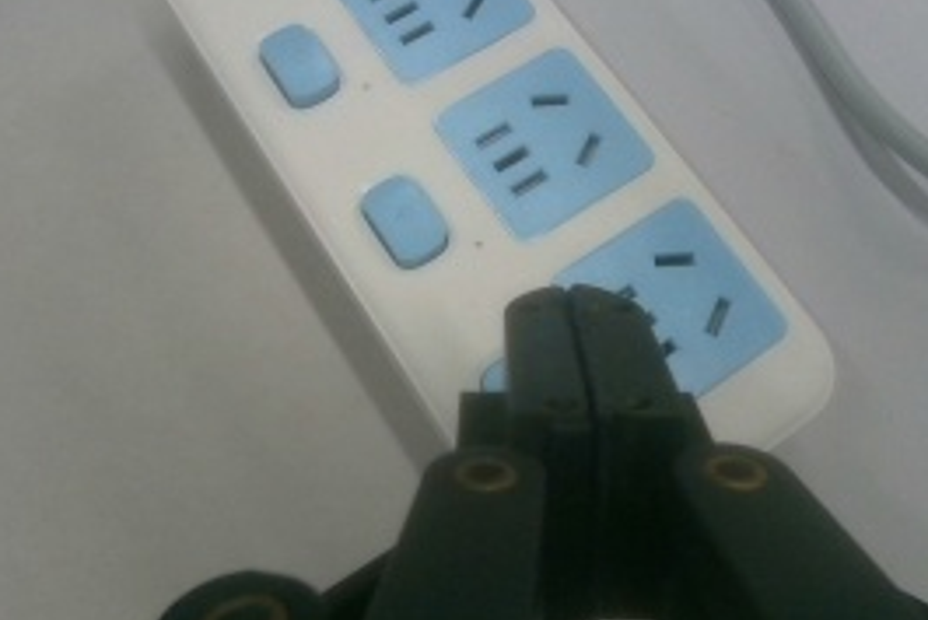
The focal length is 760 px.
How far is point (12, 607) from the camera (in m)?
0.15
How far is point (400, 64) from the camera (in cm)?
15.9
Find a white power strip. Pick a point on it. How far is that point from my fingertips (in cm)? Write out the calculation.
Where the fingertips would meet: pixel (559, 341), depth ≈ 11.2 cm
White power strip: pixel (481, 173), depth ≈ 15.2 cm
Forward = object depth - fingertip depth = 15.2 - 11.2 = 4.0 cm
Right of the fingertips ≈ -1.2 cm
Down from the fingertips ≈ -3.1 cm
Distance = √(forward² + right² + down²) = √(4.0² + (-1.2)² + (-3.1)²) = 5.2 cm
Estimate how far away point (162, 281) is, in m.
0.17
